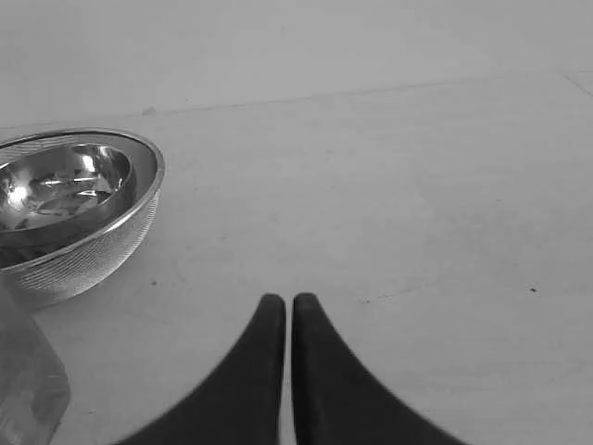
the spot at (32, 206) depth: 42.9 cm.
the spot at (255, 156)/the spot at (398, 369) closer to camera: The spot at (398, 369).
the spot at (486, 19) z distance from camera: 60.8 cm.
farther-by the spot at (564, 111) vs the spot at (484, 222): 16.4 cm.
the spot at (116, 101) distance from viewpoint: 67.3 cm.
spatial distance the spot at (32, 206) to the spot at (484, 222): 41.2 cm.
